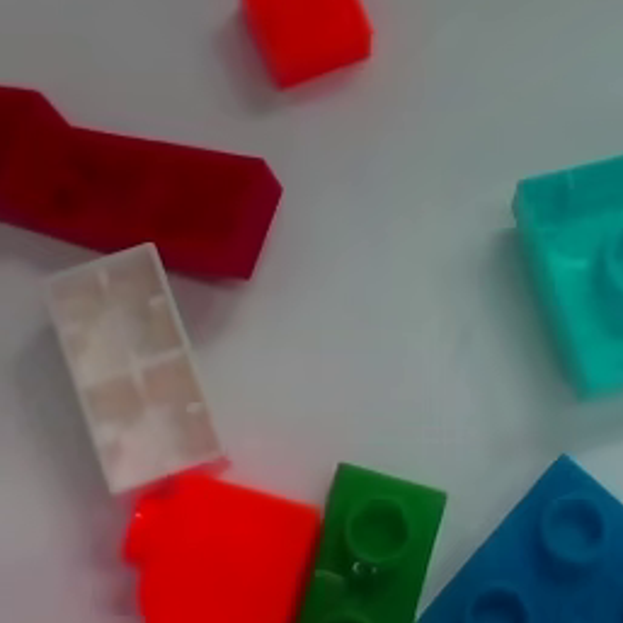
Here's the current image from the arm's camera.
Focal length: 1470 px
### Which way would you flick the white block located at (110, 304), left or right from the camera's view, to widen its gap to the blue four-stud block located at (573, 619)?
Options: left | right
left

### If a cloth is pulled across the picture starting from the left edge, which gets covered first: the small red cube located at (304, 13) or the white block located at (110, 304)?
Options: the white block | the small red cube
the white block

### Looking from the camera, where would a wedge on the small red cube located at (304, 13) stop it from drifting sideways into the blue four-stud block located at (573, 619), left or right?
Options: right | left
right

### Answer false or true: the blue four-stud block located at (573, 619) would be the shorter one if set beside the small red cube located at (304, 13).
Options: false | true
false

